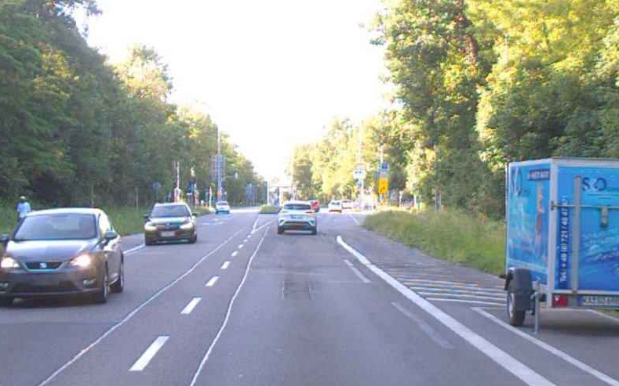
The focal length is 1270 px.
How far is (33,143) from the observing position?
6926 cm

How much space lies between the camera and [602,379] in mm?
11278

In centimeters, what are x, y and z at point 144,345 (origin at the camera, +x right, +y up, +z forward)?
(-179, -158, 1373)

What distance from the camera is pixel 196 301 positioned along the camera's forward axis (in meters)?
19.5

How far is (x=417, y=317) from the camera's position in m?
17.2

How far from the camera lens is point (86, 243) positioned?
20.0 meters

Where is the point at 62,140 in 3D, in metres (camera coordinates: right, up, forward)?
(-13.70, 2.79, 70.44)

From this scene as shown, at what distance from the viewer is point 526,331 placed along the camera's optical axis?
612 inches

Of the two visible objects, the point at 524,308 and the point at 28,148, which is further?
the point at 28,148

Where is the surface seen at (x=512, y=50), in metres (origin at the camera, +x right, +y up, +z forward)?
(8.15, 5.47, 50.75)

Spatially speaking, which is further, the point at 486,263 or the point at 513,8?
the point at 513,8

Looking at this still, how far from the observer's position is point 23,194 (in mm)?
68182

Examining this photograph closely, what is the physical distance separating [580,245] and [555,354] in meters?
2.65

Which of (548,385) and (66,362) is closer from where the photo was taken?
(548,385)

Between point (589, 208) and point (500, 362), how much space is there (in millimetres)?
3771

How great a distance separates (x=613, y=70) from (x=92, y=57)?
4852 cm

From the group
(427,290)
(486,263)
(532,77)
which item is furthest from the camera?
(532,77)

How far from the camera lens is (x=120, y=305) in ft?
61.5

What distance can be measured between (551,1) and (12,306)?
28.3 m

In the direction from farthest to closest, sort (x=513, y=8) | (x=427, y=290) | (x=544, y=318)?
(x=513, y=8) → (x=427, y=290) → (x=544, y=318)

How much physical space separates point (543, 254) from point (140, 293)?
809cm

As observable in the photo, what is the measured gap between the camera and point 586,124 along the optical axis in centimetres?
3906

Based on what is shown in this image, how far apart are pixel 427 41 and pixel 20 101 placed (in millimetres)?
22625
